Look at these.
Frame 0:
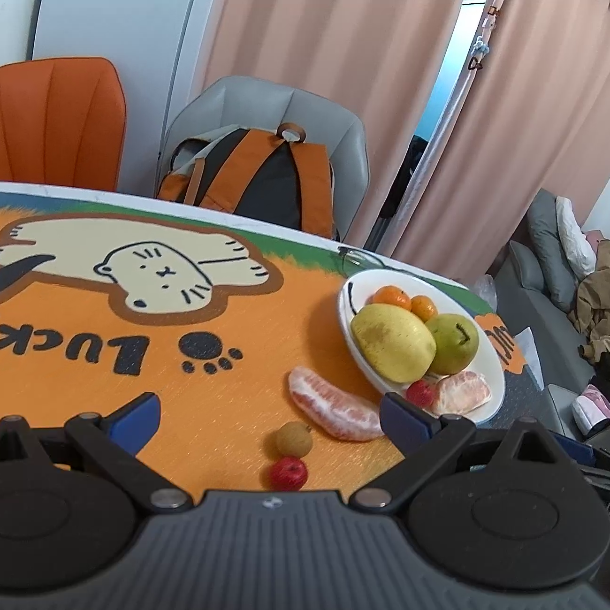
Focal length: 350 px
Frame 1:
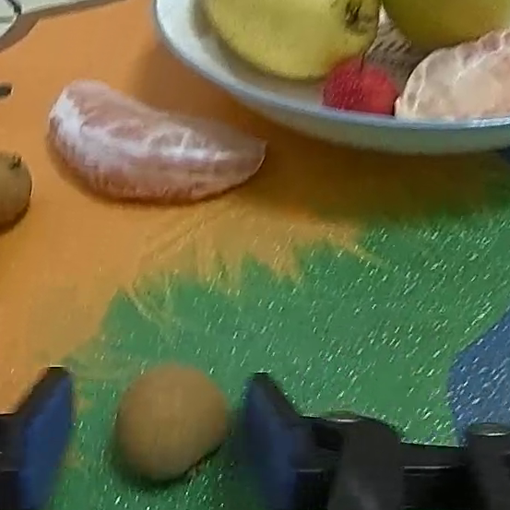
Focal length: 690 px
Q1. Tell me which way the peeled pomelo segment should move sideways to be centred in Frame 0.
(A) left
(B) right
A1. (A) left

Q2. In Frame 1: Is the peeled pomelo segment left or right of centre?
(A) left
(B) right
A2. (A) left

